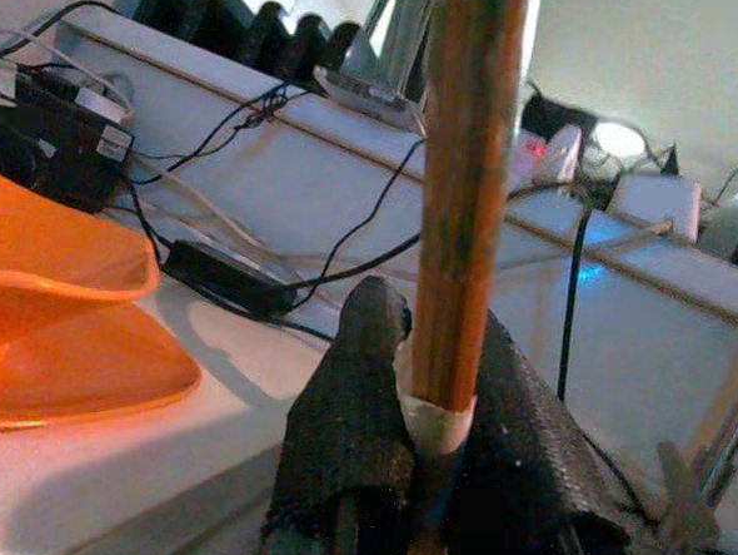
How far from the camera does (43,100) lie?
53.8 cm

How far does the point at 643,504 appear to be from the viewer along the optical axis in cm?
42.5

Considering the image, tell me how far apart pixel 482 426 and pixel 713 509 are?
1.479 ft

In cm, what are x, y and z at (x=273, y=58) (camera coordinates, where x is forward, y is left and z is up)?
(67.6, 13.1, 29.9)

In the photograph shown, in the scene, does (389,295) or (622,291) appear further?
(622,291)

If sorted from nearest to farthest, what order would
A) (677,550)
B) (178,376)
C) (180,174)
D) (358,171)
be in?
(178,376) < (677,550) < (358,171) < (180,174)

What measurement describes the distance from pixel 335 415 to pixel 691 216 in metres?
0.453

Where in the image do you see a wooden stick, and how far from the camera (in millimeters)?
(467, 181), 48 millimeters

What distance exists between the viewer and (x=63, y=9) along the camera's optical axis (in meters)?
0.658

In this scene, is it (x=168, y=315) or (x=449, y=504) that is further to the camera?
(x=168, y=315)

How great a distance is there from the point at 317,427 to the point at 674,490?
0.410m

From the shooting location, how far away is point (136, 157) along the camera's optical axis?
62.0cm

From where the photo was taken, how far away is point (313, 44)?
25.28 inches

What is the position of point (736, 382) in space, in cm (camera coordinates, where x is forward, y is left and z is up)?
(41.6, -31.1, -8.9)

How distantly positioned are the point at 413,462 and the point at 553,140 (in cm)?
50.2

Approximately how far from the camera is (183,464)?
225mm

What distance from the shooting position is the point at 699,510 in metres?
0.360

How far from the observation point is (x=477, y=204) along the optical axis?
0.162 feet
